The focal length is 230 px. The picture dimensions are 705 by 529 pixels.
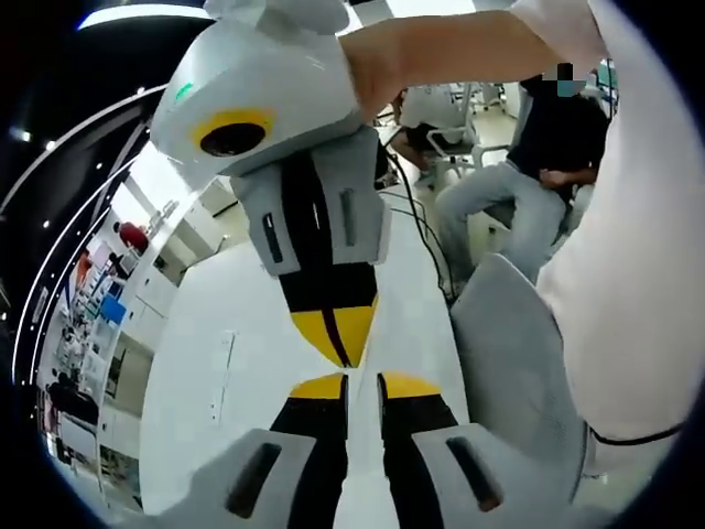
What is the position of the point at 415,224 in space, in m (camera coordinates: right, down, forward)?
(0.154, -0.109, 0.606)

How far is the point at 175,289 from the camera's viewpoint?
1987 millimetres

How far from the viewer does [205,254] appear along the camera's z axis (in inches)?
102.47

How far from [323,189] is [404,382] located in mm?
94

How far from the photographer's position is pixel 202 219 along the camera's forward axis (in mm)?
2544

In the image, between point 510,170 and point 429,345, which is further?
point 510,170

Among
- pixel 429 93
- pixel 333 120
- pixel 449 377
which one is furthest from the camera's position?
pixel 429 93

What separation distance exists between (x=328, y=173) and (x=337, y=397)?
9.6cm

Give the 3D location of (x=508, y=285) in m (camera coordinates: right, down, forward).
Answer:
(0.210, 0.029, 0.277)

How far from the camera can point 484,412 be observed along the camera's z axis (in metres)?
0.282

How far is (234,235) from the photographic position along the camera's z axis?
2.815 meters

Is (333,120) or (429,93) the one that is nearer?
(333,120)

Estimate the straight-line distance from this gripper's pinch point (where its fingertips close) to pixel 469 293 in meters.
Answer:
0.304

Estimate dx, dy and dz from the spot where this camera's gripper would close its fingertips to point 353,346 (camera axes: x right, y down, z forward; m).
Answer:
(0.000, -0.005, 0.000)

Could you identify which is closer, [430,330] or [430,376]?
[430,376]

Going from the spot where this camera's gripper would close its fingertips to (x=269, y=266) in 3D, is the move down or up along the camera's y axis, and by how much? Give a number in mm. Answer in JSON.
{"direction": "up", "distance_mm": 50}

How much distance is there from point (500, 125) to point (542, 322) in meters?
3.426

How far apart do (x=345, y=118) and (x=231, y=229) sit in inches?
136.24

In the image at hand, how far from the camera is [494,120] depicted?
2486 millimetres

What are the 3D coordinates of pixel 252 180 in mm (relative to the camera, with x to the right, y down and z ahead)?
(-55, -45, 108)

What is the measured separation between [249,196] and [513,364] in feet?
1.180

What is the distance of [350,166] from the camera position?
9.7cm

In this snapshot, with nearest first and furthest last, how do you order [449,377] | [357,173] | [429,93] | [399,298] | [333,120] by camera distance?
[333,120]
[357,173]
[449,377]
[399,298]
[429,93]

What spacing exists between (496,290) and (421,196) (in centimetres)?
167.8

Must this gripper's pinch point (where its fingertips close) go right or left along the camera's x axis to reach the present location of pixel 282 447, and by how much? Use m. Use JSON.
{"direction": "left", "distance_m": 0.019}

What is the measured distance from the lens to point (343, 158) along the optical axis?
96 mm

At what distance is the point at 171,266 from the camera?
2700 mm
